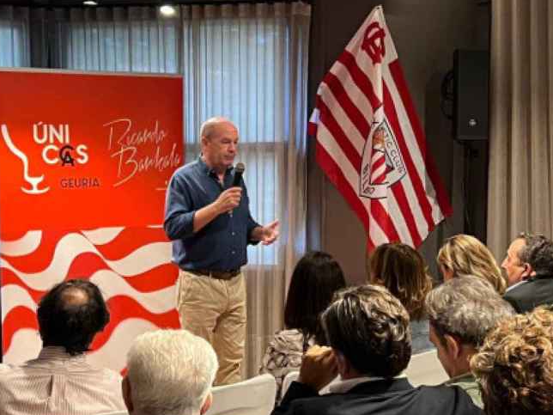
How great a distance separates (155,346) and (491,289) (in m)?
1.07

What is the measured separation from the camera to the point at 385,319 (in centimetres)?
234

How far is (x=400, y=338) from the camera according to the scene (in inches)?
91.9

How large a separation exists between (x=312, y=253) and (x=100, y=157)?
7.75 ft

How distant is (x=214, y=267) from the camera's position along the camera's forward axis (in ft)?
15.8

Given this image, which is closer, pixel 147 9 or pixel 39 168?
pixel 39 168

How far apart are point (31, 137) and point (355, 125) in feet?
5.87

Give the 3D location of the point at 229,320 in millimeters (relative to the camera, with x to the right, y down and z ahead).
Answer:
(-234, 562, 4912)

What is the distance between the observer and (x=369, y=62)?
5.49m

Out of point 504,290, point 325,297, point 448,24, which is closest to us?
point 325,297

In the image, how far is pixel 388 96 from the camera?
557cm

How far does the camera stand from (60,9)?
6.61 metres

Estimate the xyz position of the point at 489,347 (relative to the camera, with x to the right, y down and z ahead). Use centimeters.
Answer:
(42, 28, 195)

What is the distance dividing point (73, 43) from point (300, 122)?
5.52ft

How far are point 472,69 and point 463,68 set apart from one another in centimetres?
6

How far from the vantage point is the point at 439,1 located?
5.91m

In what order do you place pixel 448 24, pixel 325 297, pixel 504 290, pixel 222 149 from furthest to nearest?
1. pixel 448 24
2. pixel 222 149
3. pixel 504 290
4. pixel 325 297

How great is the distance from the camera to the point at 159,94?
226 inches

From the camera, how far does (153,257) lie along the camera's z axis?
577 cm

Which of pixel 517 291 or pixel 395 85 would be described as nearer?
pixel 517 291

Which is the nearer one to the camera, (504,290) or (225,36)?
(504,290)

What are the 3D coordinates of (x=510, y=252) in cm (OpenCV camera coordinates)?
(105, 20, 441)

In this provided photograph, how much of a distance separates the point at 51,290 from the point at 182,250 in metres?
1.93
